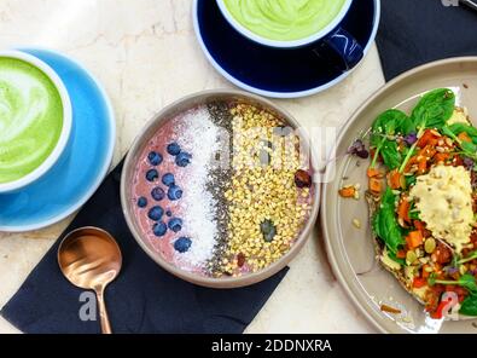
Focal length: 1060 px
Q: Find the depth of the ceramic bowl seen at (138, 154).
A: 0.810 m
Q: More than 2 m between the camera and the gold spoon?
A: no
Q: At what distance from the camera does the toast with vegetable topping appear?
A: 0.773 m
